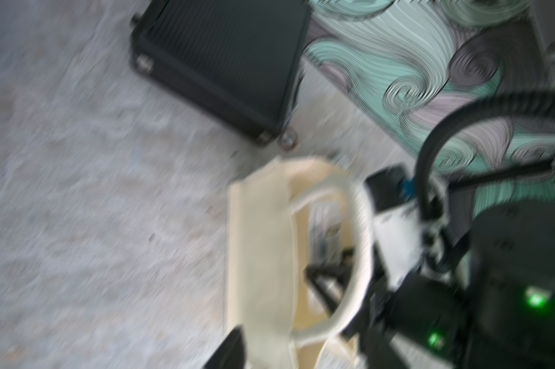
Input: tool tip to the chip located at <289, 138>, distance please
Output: Roughly 39.7 cm.
